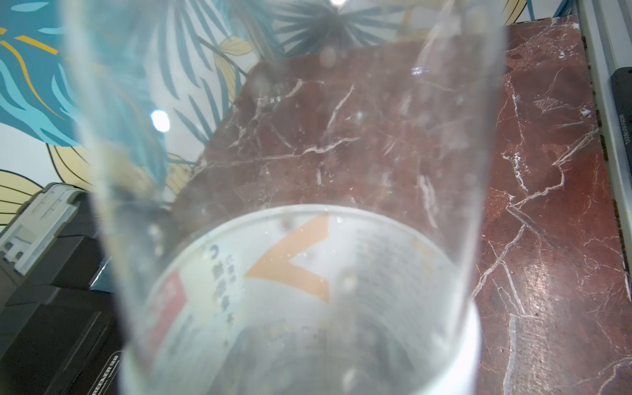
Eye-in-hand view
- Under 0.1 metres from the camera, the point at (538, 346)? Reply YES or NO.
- NO
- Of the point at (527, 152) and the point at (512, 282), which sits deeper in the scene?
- The point at (527, 152)
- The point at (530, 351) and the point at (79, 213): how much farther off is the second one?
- 0.053 metres
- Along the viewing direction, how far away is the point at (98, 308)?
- 0.273 metres
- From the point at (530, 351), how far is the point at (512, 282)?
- 0.061 metres
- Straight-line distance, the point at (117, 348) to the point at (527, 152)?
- 0.618 metres
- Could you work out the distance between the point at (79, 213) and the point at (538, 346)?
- 0.526 metres
